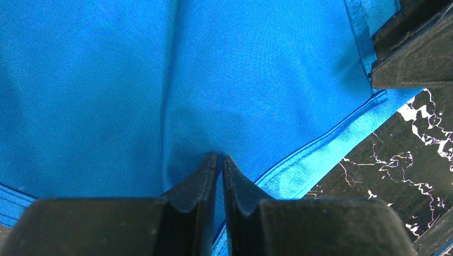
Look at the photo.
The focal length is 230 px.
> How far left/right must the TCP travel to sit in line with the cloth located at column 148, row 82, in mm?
For the cloth located at column 148, row 82: 36 mm left.
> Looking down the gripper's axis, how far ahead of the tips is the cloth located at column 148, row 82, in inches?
It's 0.5 in.
